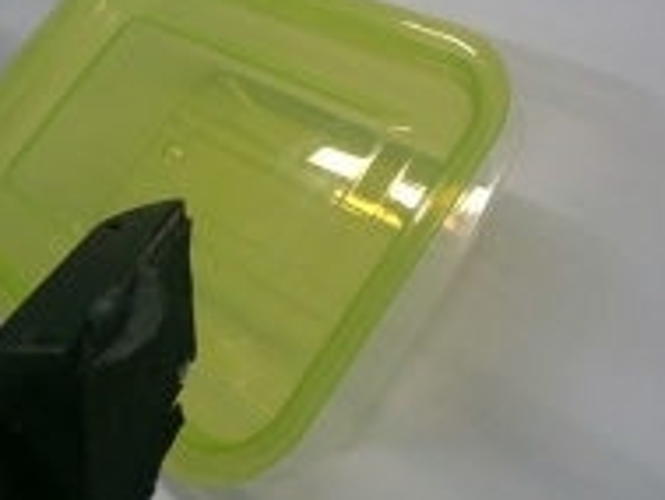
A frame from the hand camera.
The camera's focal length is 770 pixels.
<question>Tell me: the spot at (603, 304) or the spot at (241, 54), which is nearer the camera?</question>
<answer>The spot at (603, 304).</answer>
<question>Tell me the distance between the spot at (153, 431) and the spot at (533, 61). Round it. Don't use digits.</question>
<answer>Seventeen centimetres.</answer>
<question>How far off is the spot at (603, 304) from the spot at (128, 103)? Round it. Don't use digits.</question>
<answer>Eighteen centimetres.</answer>
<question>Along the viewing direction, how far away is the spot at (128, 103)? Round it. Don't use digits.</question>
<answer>Twenty-seven centimetres.</answer>
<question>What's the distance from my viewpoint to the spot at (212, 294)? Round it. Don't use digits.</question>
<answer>Twenty-three centimetres.</answer>
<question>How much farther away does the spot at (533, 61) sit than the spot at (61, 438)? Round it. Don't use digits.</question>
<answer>Fourteen centimetres.</answer>
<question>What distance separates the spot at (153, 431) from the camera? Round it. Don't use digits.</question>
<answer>Nine centimetres.</answer>
